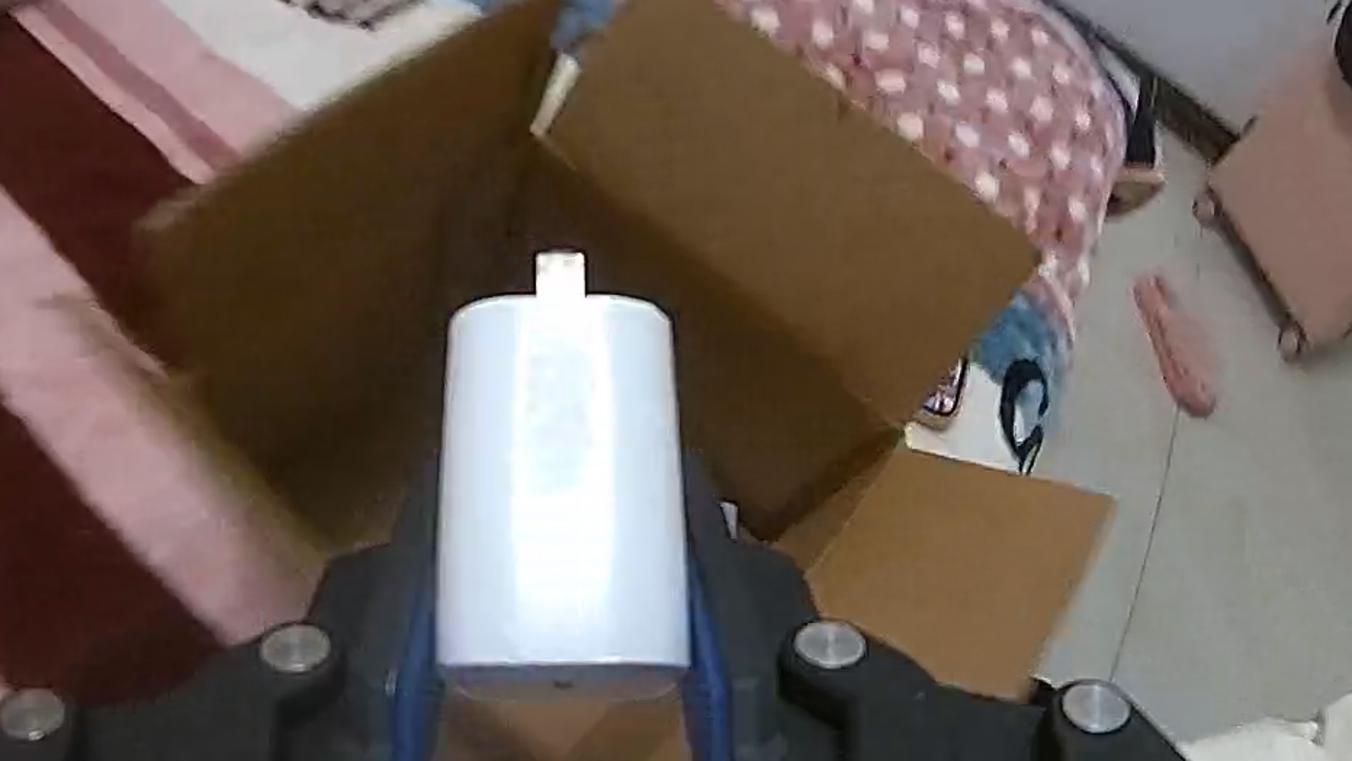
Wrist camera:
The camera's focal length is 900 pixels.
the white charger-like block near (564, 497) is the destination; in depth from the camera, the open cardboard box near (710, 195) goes closer
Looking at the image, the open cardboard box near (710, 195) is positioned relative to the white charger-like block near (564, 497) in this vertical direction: up.
